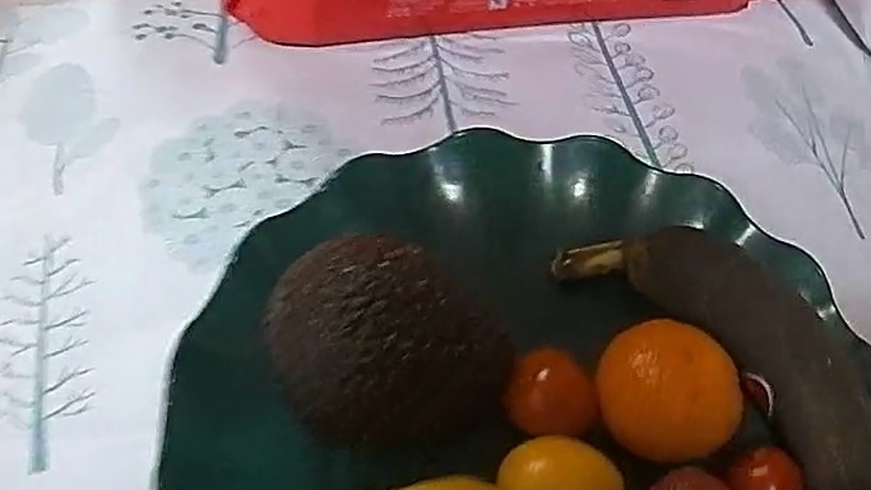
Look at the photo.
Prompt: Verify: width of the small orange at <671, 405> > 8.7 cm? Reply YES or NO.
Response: NO.

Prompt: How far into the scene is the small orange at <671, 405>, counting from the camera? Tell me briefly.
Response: 22.7 cm.

